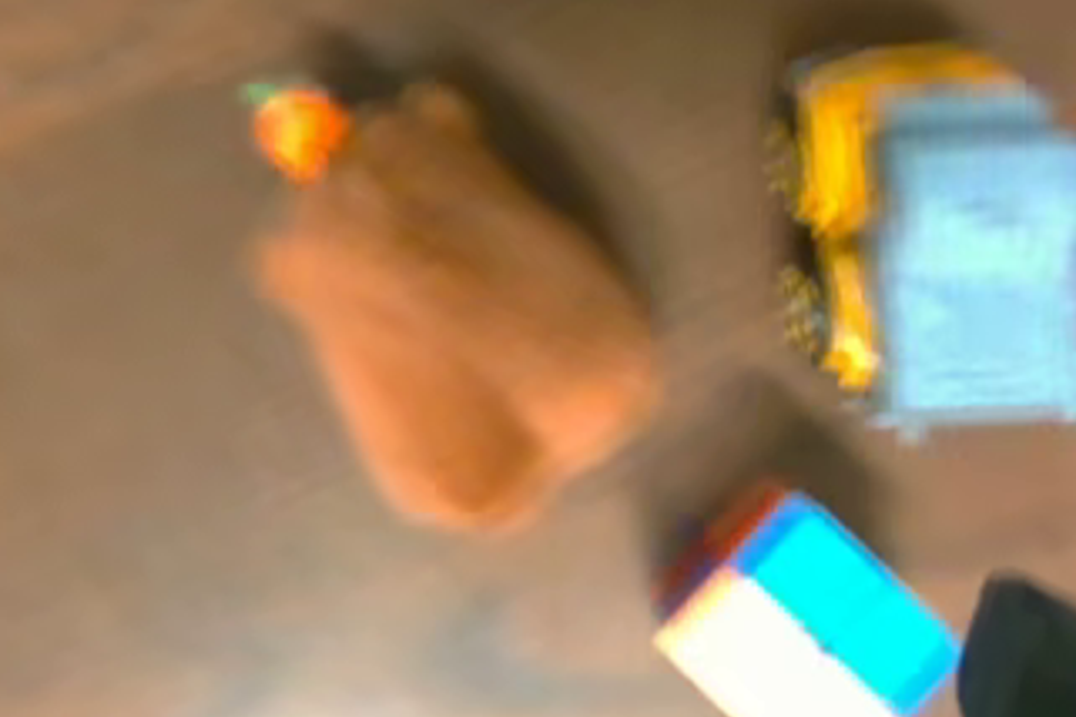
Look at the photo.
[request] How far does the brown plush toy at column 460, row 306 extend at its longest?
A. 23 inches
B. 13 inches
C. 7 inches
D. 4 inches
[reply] D. 4 inches
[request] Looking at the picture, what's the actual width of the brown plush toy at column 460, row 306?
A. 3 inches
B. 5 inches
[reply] A. 3 inches
